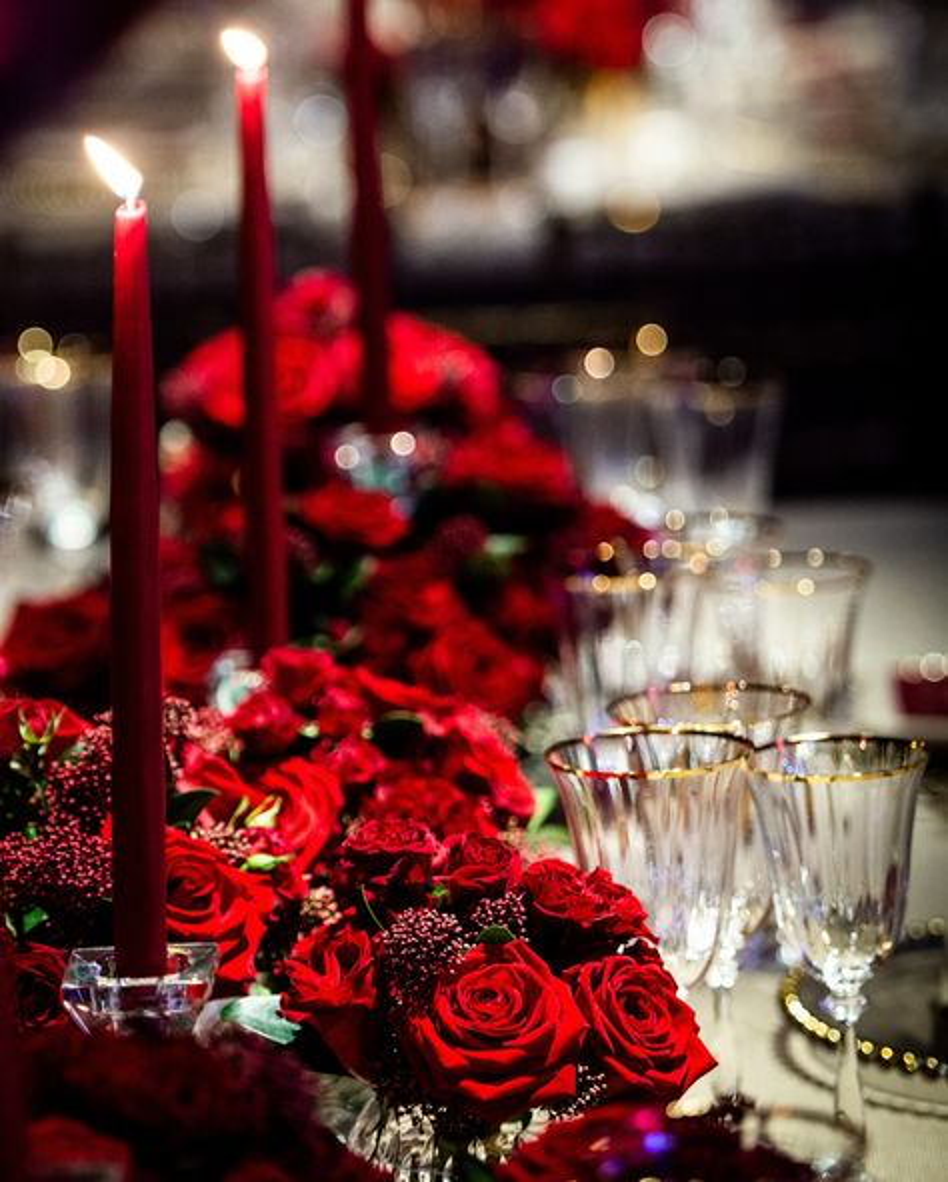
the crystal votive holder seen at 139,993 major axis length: 0.054 m
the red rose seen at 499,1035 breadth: 0.062 m
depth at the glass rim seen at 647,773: 1.146 m
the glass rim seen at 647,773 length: 0.087 m
